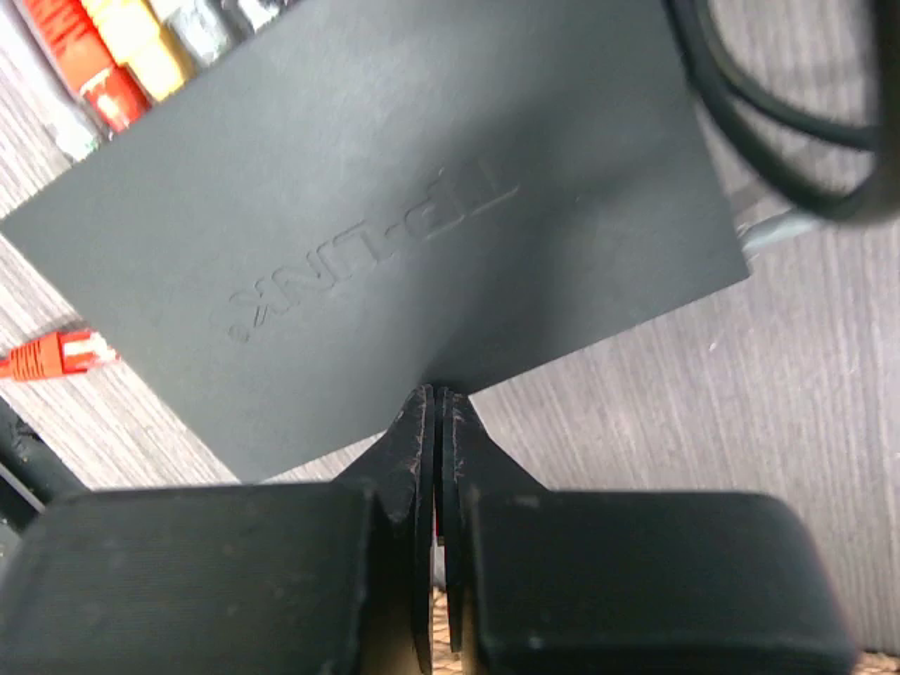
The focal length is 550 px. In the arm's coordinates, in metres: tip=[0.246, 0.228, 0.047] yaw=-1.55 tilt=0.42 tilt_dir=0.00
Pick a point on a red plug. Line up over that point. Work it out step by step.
Red plug: at (58, 355)
Spot straight below the gripper: (441, 394)
Offset right in the image ≈ -0.119 m
Offset up in the image ≈ 0.001 m
Image right, in the arm's axes = (cos(yaw), sin(yaw)) = (cos(-1.55), sin(-1.55)) = (0.021, -1.000)
Image up, in the arm's axes = (-sin(yaw), cos(yaw)) = (1.000, 0.021)
Move = offset right × image right + offset up × image up = -0.119 × (0.021, -1.000) + 0.001 × (1.000, 0.021) = (-0.001, 0.119) m
Goal = tip + move = (0.246, 0.228) + (-0.001, 0.119) = (0.245, 0.347) m
Distance to move = √((-0.001)² + 0.119²) = 0.119 m
Lined up before moving (within 0.02 m)? 0.119 ≥ 0.02, so no
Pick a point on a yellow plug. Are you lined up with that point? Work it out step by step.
Yellow plug: at (142, 45)
Spot straight below the gripper: (441, 394)
Offset right in the image ≈ -0.067 m
Offset up in the image ≈ 0.086 m
Image right, in the arm's axes = (cos(yaw), sin(yaw)) = (cos(-1.55), sin(-1.55)) = (0.021, -1.000)
Image up, in the arm's axes = (-sin(yaw), cos(yaw)) = (1.000, 0.021)
Move = offset right × image right + offset up × image up = -0.067 × (0.021, -1.000) + 0.086 × (1.000, 0.021) = (0.085, 0.069) m
Goal = tip + move = (0.246, 0.228) + (0.085, 0.069) = (0.331, 0.297) m
Distance to move = √(0.085² + 0.069²) = 0.109 m
Lined up (within 0.02 m)? 0.109 ≥ 0.02, so no
